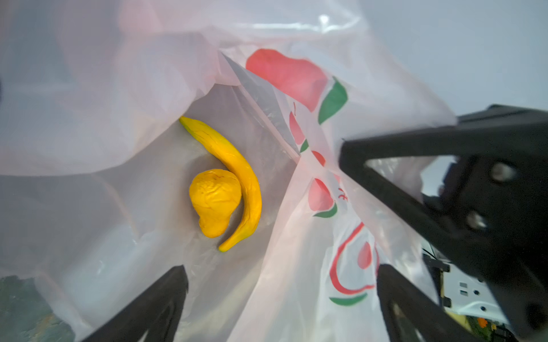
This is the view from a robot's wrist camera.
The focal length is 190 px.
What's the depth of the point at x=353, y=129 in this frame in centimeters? The point at x=353, y=129 lies at roughly 10.6 cm from the camera.
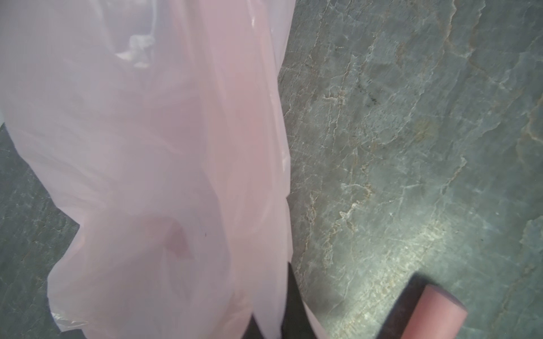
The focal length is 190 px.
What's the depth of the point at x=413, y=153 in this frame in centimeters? The point at x=413, y=153 lies at roughly 17.4 cm from the camera.
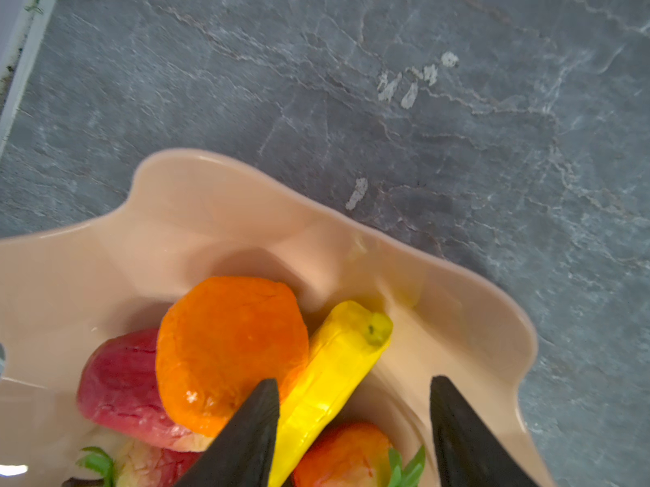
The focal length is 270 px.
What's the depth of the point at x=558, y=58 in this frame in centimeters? The point at x=558, y=58 lies at roughly 10.9 cm from the camera.
